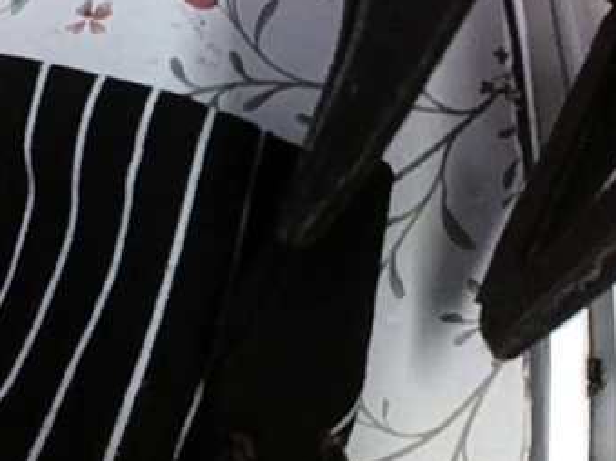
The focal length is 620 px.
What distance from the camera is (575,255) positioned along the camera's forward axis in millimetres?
88

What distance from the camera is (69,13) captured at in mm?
130

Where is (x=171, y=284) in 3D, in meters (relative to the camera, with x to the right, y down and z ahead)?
(-0.024, 0.010, 0.106)

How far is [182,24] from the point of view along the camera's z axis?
0.133 metres

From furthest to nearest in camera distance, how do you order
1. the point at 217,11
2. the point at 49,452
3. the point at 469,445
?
the point at 217,11 > the point at 469,445 > the point at 49,452

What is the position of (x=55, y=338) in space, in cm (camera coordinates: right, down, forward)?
(-4.4, 2.0, 10.2)

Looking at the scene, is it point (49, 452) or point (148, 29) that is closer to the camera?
point (49, 452)

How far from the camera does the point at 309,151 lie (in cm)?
8.3

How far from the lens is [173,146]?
11.2 centimetres

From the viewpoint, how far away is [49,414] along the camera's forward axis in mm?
96

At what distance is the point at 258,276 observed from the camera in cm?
10.6

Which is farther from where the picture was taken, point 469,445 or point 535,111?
point 535,111

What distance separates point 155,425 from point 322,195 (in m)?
0.049

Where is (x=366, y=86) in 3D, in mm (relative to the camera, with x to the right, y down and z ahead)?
(7, -18, 76)

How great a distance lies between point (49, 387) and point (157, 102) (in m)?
0.056

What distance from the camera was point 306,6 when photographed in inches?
5.43

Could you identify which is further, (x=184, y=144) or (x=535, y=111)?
(x=535, y=111)

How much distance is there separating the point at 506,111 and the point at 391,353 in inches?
2.41

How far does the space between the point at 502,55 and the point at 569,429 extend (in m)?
0.087

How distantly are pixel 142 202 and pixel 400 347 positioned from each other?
5.6cm

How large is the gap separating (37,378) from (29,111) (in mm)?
51

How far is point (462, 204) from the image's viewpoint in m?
0.128

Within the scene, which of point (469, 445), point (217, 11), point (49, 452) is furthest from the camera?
point (217, 11)
